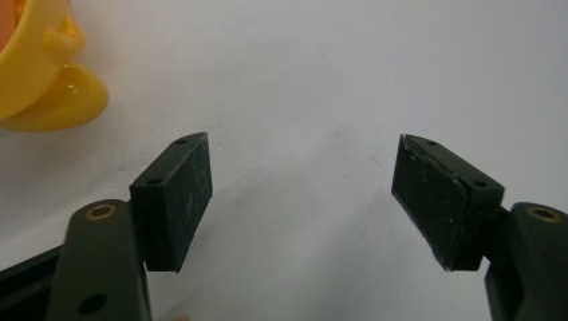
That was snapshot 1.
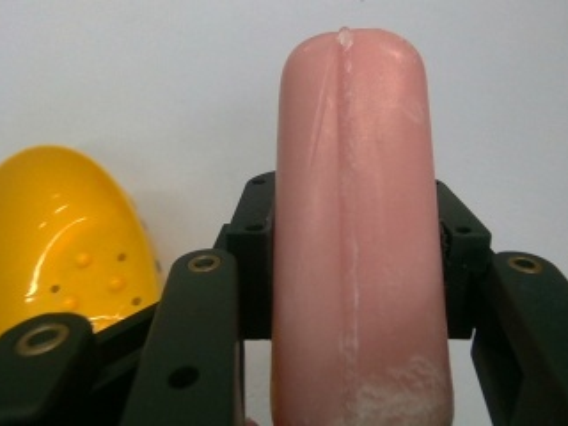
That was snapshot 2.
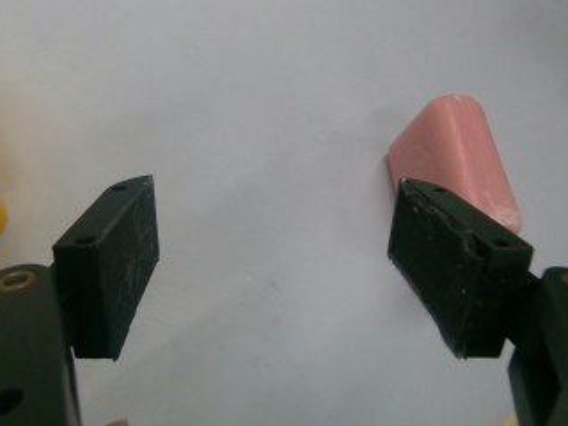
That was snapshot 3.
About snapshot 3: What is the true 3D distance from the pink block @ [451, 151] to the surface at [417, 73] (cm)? The distance from the pink block @ [451, 151] to the surface at [417, 73] is 11.9 cm.
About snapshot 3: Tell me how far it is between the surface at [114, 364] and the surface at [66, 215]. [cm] From the surface at [114, 364] to the surface at [66, 215] it is 7.5 cm.
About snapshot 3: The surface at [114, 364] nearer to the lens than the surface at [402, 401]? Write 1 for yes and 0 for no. 1
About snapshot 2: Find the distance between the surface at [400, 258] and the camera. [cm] The distance from the camera to the surface at [400, 258] is 7.1 cm.
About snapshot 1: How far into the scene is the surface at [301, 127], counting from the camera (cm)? The surface at [301, 127] is at a depth of 14.5 cm.
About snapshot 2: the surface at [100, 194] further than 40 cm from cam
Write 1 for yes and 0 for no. 0
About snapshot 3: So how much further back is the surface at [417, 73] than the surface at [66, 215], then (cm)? Relative to the camera, the surface at [417, 73] is deeper than the surface at [66, 215] by 10.2 cm.
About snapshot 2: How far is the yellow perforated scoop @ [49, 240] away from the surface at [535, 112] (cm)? Measured in 3D, the distance from the yellow perforated scoop @ [49, 240] to the surface at [535, 112] is 30.9 cm.
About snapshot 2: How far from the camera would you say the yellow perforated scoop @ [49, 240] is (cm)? The range from the camera to the yellow perforated scoop @ [49, 240] is 19.0 cm.
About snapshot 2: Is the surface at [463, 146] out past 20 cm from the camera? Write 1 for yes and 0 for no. 1
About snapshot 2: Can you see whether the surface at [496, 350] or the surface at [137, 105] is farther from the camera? Of the surface at [496, 350] and the surface at [137, 105], the more distant from the viewpoint is the surface at [137, 105].
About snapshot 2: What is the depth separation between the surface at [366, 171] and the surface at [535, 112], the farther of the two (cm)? The depth of the surface at [535, 112] minus the depth of the surface at [366, 171] comes out to 18.4 cm.
